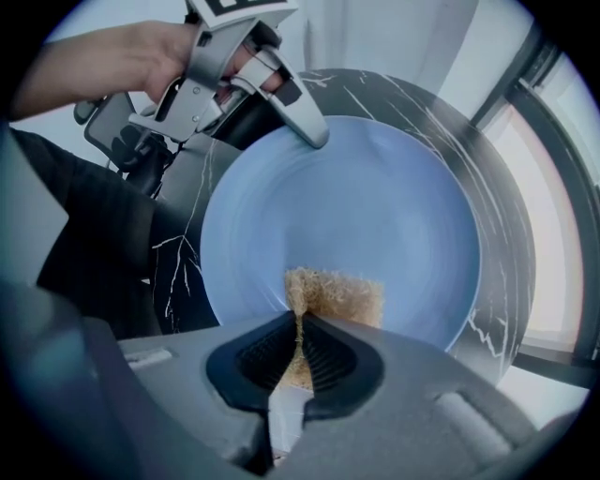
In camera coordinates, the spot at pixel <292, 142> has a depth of 13.4cm.
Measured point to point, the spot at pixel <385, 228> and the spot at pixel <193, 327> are 23.3cm apart.
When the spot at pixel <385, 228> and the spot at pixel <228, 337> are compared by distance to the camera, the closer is the spot at pixel <228, 337>.
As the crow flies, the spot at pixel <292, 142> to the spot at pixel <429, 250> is 17.9cm.
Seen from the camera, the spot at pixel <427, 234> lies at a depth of 11.3cm.
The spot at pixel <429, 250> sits 10.9cm from the camera.
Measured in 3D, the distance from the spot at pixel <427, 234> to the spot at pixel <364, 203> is 7.2cm.
